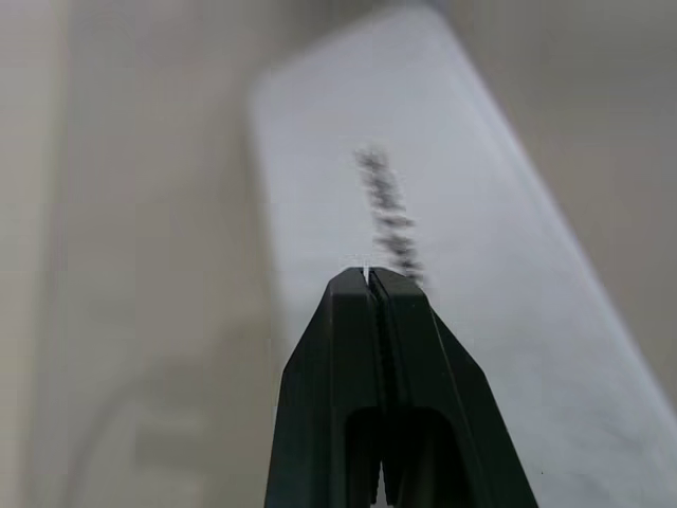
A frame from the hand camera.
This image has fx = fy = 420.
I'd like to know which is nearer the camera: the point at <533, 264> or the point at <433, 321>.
point at <433, 321>

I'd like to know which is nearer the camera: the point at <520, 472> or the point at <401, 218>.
point at <520, 472>

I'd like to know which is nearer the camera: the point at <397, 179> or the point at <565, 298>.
point at <565, 298>

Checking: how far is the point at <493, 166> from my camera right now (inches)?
4.3

